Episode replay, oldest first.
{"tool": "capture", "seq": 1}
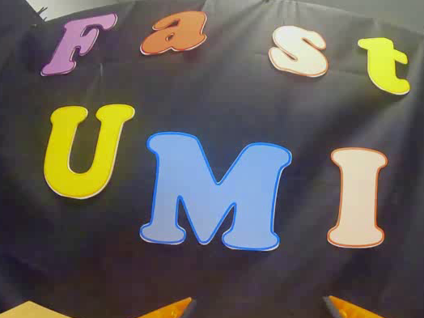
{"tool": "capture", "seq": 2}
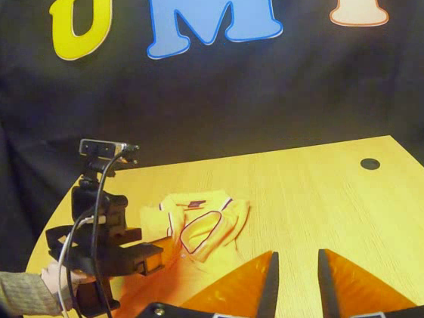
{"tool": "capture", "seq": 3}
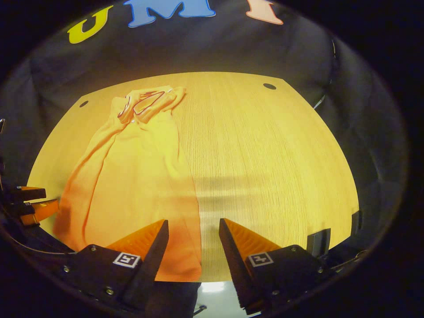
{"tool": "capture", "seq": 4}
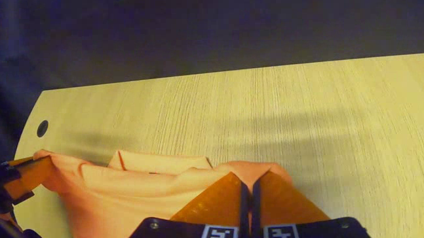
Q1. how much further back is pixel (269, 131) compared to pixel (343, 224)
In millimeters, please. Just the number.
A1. 219

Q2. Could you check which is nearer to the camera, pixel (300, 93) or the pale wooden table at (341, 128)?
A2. pale wooden table at (341, 128)

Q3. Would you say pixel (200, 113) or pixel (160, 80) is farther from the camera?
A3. pixel (160, 80)

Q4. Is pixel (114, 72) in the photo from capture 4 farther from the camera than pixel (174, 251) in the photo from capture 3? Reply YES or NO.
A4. YES

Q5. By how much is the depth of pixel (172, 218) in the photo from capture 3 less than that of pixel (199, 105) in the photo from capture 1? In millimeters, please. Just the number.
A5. 562

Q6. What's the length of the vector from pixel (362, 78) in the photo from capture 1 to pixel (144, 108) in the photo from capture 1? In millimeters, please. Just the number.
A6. 722

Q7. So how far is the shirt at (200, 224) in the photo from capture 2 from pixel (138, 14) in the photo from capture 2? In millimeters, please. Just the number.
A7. 624

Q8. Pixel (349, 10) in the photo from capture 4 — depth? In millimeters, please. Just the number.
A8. 215

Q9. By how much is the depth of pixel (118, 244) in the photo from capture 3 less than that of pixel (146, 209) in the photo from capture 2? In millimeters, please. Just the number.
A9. 508

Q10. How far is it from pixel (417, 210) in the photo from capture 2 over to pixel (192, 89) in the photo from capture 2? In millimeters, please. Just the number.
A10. 638

